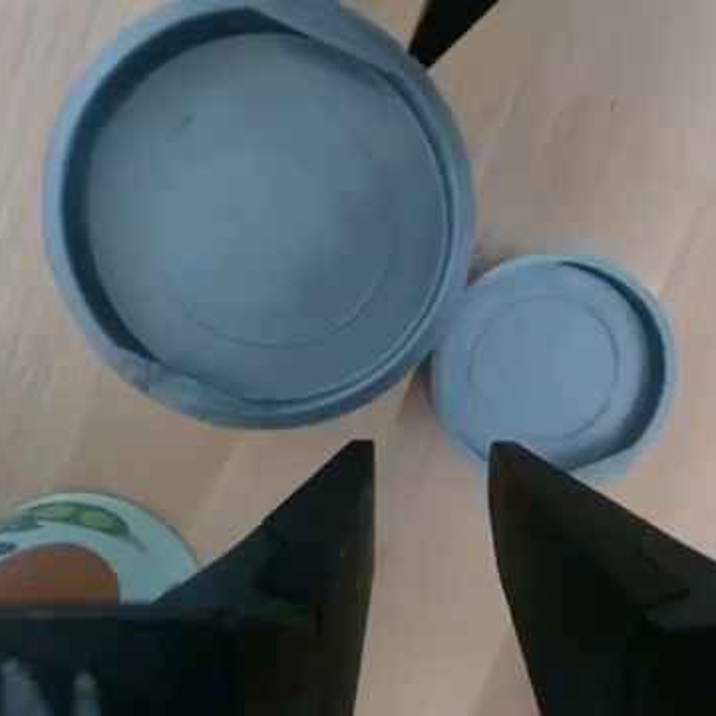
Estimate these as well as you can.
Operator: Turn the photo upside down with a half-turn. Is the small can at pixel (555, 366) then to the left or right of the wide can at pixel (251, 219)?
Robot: Left
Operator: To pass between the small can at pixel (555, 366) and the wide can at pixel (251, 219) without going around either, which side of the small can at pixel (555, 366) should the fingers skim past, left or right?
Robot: Left
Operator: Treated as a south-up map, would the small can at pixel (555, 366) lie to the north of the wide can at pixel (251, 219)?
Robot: Yes
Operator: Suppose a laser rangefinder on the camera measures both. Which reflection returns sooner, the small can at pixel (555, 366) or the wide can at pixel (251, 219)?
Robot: The wide can
